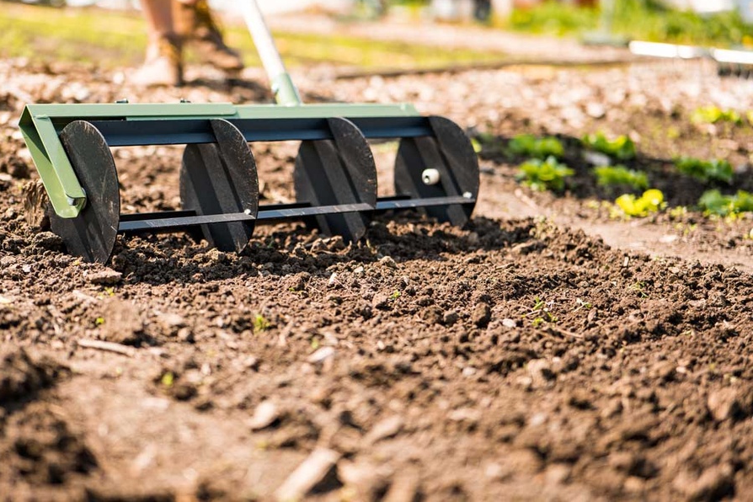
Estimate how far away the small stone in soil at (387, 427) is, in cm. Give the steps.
Opposite edges: (366, 436), (403, 422)
Physical size ≈ 8.5 cm
Size in the image = √((403 − 366)² + (436 − 422)²) = 40 px
Focal length ≈ 900 px
Distance from the camera = focal length × physical size ÷ size in the image = 900 × 8.5 ÷ 40 = 191.2 cm
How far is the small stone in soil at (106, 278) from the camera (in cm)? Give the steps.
Opposite edges: (86, 276), (122, 276)
Physical size ≈ 10.5 cm
Size in the image = 122 − 86 = 36 px
Distance from the camera = focal length × physical size ÷ size in the image = 900 × 10.5 ÷ 36 = 262.5 cm
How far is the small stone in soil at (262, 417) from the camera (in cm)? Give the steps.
Opposite edges: (250, 429), (275, 403)
Physical size ≈ 7.8 cm
Size in the image = √((275 − 250)² + (429 − 403)²) = 36 px
Distance from the camera = focal length × physical size ÷ size in the image = 900 × 7.8 ÷ 36 = 195.0 cm
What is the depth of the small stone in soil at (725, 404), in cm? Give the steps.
Opposite edges: (723, 387), (723, 421)
Physical size ≈ 7.9 cm
Size in the image = 421 − 387 = 34 px
Distance from the camera = focal length × physical size ÷ size in the image = 900 × 7.9 ÷ 34 = 209.1 cm
